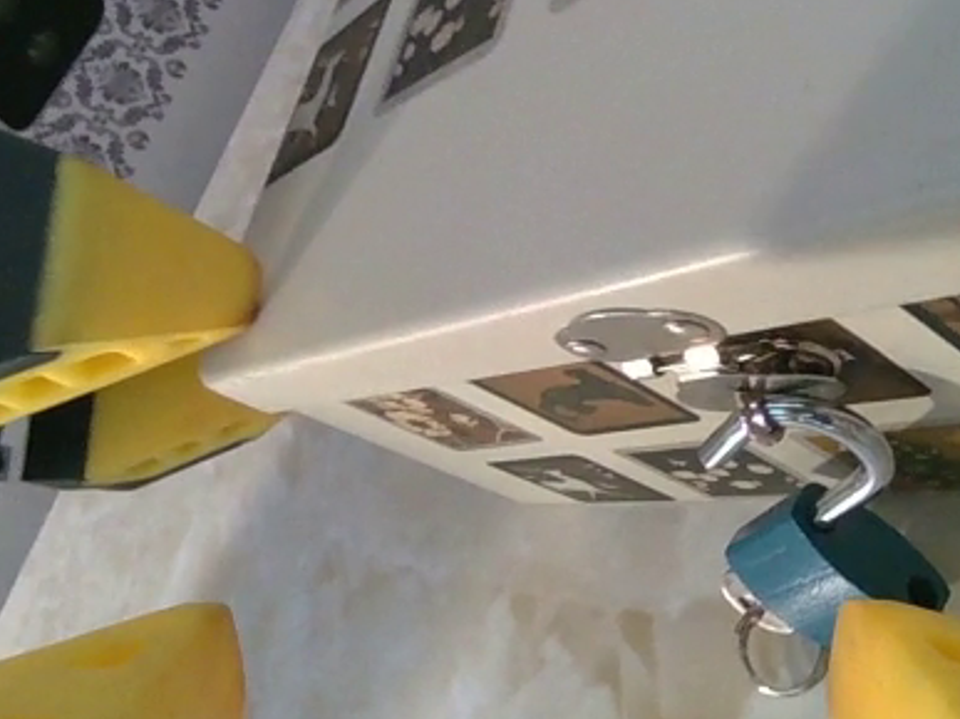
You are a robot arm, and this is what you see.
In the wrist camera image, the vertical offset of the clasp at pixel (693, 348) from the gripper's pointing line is 17 mm up.
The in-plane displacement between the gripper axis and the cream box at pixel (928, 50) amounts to 33 mm right and 55 mm up.
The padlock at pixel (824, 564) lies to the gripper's right.
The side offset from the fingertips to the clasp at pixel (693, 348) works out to 18 mm right.
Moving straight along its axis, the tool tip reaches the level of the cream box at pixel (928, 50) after 13 mm.
